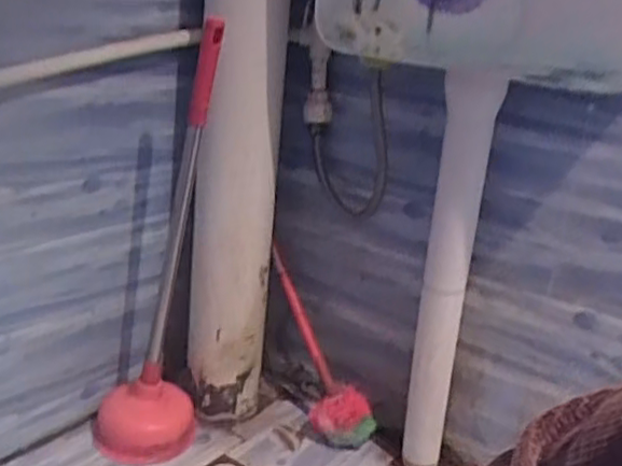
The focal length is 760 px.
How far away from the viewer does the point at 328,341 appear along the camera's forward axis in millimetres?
1106

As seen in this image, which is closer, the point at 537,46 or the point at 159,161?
the point at 537,46

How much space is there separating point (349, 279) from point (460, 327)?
188 mm

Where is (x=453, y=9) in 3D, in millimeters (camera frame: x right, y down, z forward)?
(144, -228, 779)

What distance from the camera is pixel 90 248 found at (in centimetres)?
98.0

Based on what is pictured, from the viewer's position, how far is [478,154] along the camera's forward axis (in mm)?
867

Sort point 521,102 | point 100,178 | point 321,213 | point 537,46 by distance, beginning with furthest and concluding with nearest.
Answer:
point 321,213, point 100,178, point 521,102, point 537,46

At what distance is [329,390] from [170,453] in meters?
0.245

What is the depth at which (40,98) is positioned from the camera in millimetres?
865

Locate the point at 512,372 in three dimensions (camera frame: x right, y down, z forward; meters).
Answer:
(0.250, 0.174, 0.954)

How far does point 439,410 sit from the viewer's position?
3.295 feet

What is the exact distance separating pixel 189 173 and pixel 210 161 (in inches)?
1.19

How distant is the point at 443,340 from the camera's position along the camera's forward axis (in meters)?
0.967

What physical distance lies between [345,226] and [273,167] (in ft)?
0.430

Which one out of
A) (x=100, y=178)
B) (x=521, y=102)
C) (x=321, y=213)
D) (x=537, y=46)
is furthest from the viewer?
(x=321, y=213)

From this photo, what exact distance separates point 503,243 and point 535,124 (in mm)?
151

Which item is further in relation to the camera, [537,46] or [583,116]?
[583,116]

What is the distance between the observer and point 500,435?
0.970 meters

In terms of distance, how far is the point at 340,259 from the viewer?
108.8 cm

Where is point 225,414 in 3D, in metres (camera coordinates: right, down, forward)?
(-0.124, 0.264, 1.091)

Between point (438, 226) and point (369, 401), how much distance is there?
12.09 inches

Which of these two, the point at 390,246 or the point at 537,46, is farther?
the point at 390,246

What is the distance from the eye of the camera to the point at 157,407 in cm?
101.9
